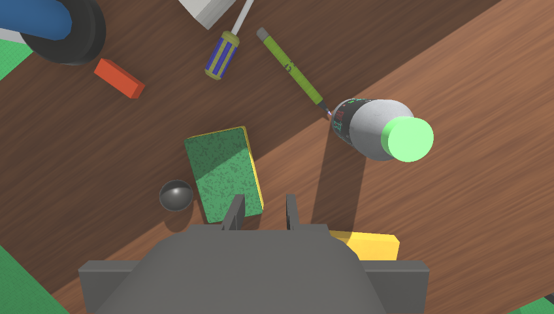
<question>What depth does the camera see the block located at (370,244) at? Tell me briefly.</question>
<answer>The camera is 0.33 m from the block located at (370,244).</answer>
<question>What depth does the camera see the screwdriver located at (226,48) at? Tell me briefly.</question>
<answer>The camera is 0.27 m from the screwdriver located at (226,48).</answer>
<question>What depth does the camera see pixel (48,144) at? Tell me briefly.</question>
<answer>The camera is 0.33 m from pixel (48,144).</answer>
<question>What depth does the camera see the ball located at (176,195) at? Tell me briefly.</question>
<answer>The camera is 0.30 m from the ball located at (176,195).</answer>
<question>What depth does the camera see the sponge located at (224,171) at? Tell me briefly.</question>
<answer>The camera is 0.30 m from the sponge located at (224,171).</answer>
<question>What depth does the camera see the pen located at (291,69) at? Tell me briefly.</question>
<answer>The camera is 0.29 m from the pen located at (291,69).</answer>
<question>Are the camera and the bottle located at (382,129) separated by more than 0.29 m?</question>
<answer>No</answer>
